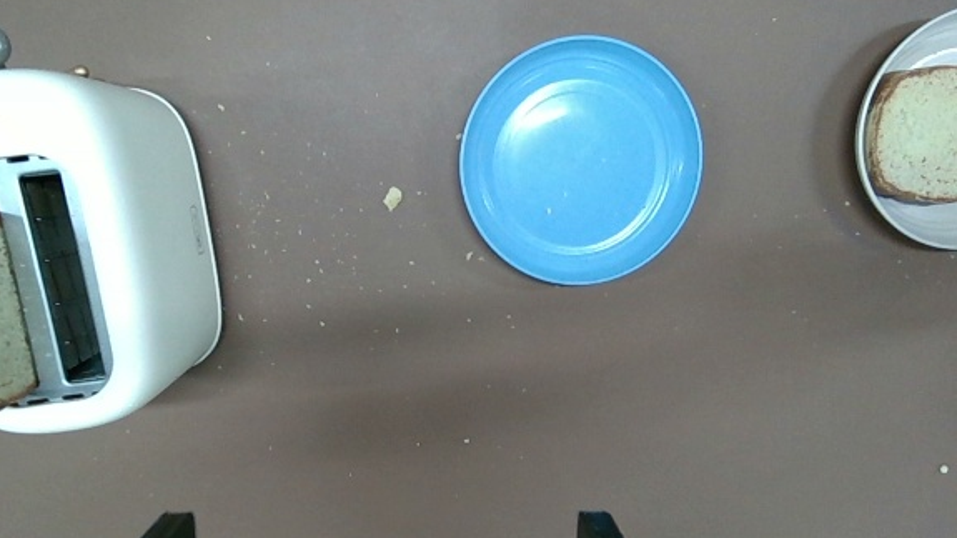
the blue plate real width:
19.7 centimeters
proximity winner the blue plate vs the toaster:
The toaster
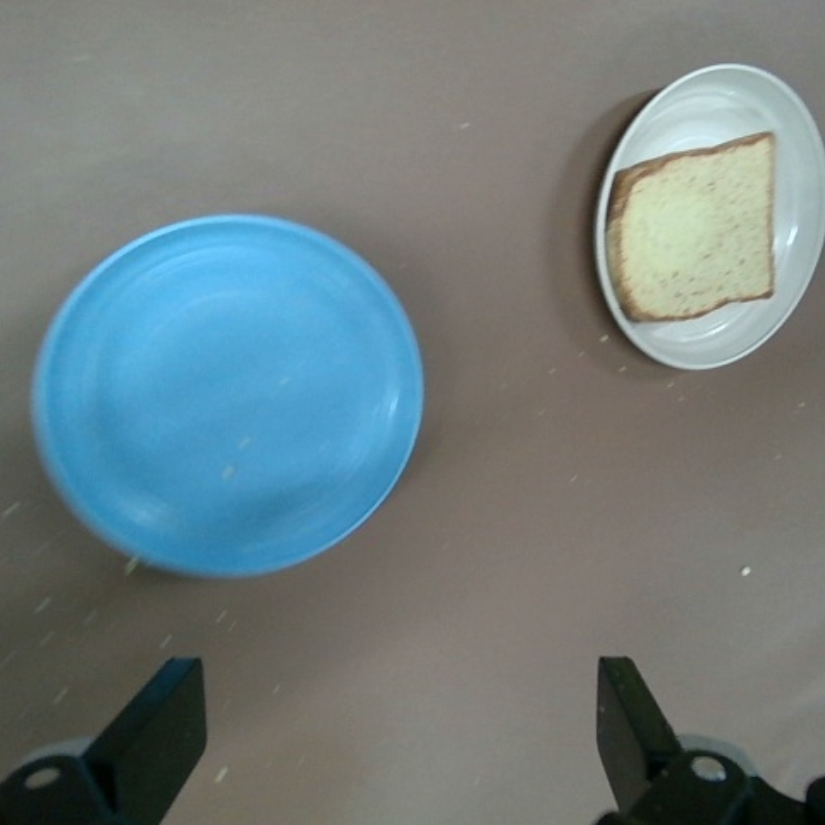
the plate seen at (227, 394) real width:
20.1 centimeters
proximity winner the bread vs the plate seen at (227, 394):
The plate
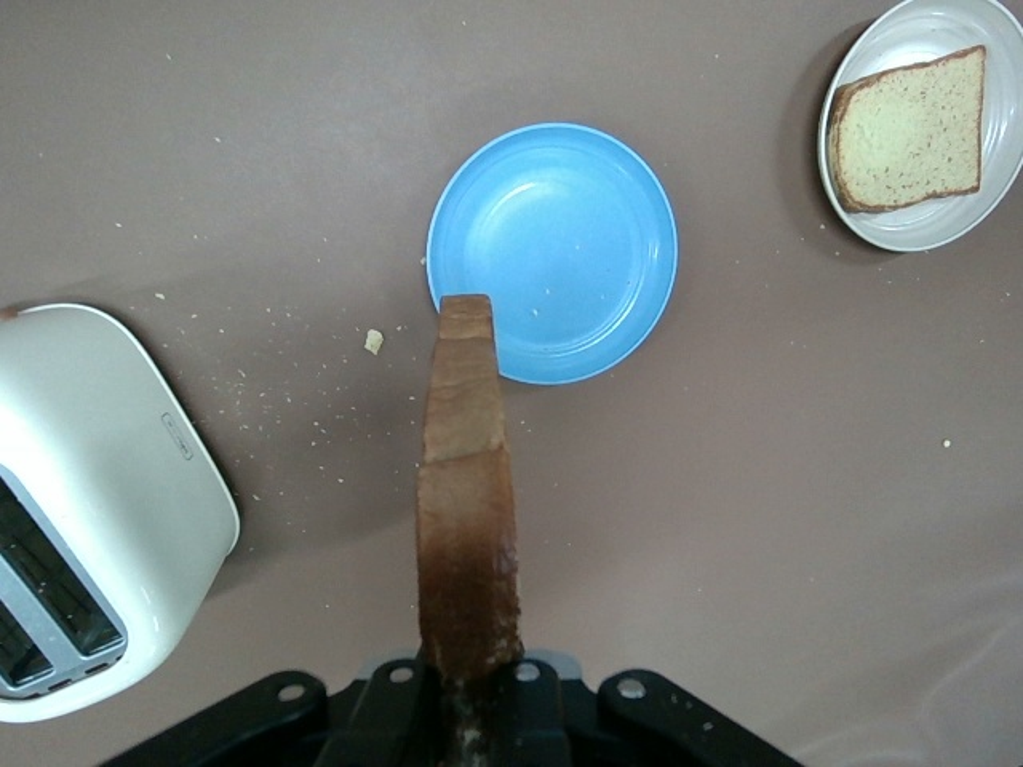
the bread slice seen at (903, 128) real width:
13.1 centimeters
